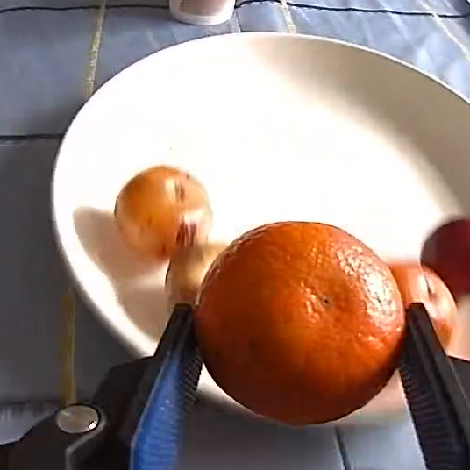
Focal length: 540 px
- relative to the camera, is the large orange @ <298, 313> farther or closer than the white plate @ <294, 127>?
- closer
- The large orange @ <298, 313> narrower than 0.07 m?
- yes
- To put the large orange @ <298, 313> at the white plate @ <294, 127>, which way in the frame must it move? Answer with up or down.
- up
